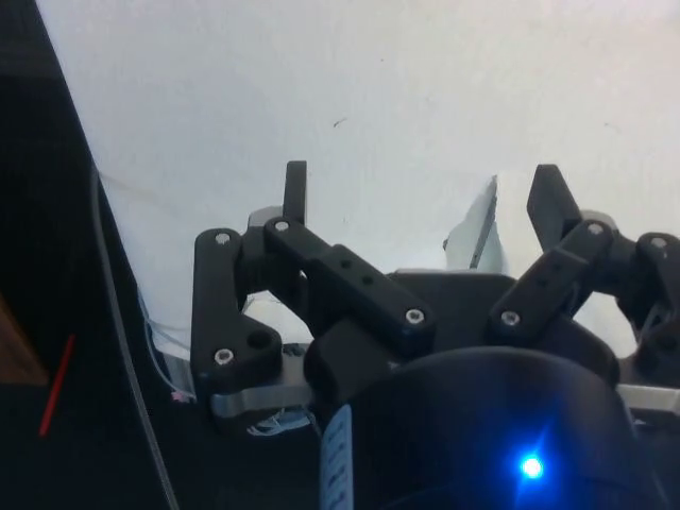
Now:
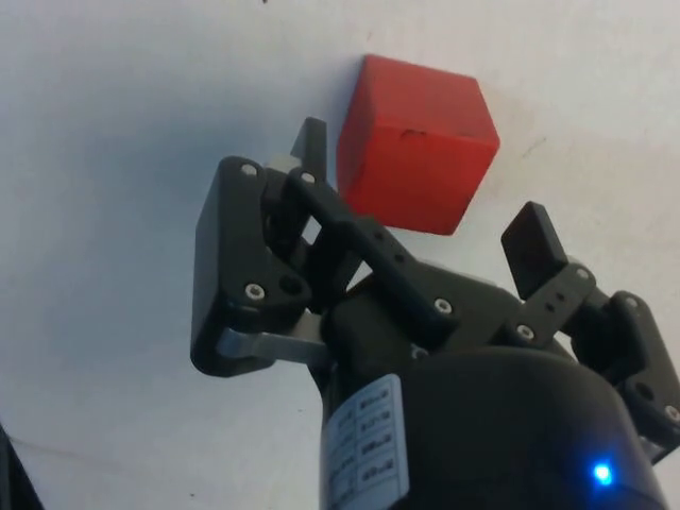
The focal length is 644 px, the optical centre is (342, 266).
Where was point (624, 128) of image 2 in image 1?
out of view
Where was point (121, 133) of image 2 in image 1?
out of view
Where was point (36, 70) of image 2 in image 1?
out of view
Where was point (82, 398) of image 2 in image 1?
[155, 154]
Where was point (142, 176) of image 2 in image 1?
out of view
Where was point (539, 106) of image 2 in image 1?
out of view
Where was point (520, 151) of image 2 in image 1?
out of view
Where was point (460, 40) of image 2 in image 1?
out of view
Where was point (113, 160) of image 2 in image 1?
out of view
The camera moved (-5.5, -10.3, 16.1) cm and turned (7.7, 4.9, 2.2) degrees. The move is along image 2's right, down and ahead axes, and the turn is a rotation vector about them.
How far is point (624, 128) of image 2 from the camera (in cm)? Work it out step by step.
Match in image 1: out of view, so can't triangulate
Depth by eye ~ 29.9 cm
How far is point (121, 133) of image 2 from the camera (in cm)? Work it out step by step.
Match in image 1: out of view, so can't triangulate
Depth by eye ~ 28.9 cm
